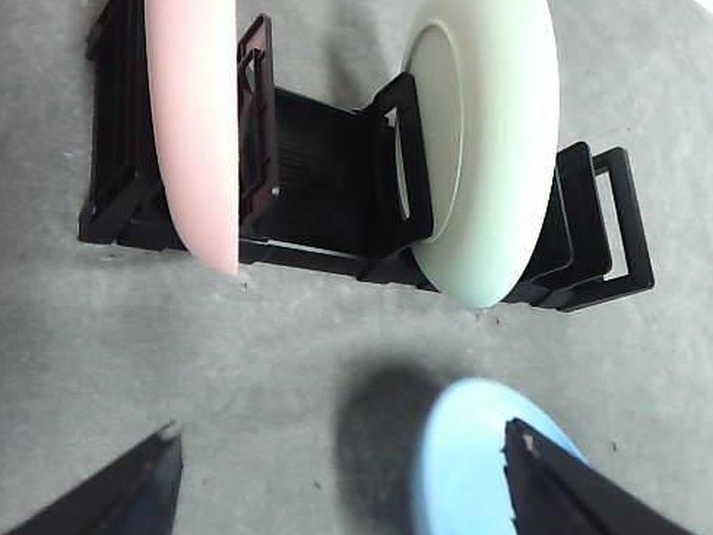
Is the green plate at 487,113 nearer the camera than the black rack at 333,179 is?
Yes.
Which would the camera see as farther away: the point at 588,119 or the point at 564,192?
The point at 588,119.
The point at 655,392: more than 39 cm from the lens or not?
Yes.
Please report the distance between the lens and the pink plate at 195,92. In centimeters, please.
21.8 cm.
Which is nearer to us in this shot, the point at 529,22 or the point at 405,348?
The point at 529,22.
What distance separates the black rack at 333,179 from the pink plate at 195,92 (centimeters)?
22.4 cm.
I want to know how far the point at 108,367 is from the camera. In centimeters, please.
31.9 cm.
